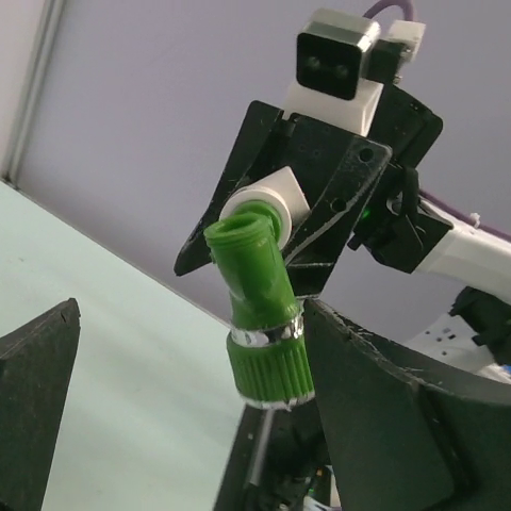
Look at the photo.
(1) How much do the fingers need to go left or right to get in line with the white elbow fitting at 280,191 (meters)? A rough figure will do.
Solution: right 0.05 meters
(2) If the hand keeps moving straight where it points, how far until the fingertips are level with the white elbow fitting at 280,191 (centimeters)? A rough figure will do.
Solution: 10 centimeters
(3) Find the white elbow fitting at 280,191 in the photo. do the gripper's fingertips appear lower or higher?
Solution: lower
